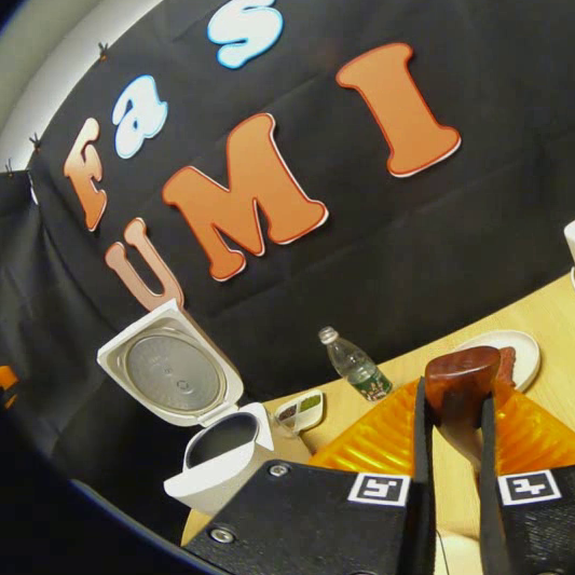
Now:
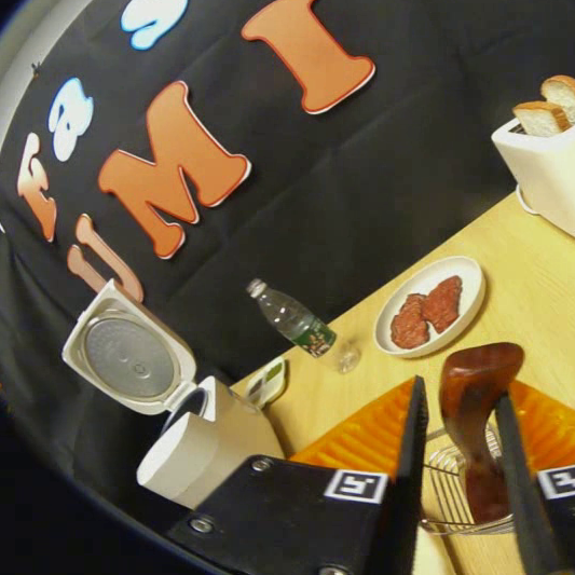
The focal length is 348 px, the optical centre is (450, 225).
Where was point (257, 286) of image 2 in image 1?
[328, 334]
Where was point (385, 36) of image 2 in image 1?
[473, 107]
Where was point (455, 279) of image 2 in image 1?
[510, 350]
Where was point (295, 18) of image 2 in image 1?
[390, 73]
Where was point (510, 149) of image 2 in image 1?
out of view
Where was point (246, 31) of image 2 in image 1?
[341, 77]
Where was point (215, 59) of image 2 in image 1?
[306, 99]
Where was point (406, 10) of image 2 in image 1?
[497, 86]
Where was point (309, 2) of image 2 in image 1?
[405, 58]
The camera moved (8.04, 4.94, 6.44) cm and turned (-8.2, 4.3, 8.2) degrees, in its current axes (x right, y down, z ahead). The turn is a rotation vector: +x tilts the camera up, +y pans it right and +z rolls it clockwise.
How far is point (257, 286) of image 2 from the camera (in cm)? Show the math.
Match in image 1: (328, 334)
Lens distortion: too large to triangulate
Depth ≈ 46.4 cm
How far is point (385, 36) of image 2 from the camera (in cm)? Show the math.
Match in image 1: (473, 107)
Lens distortion: too large to triangulate
Depth ≈ 55.9 cm
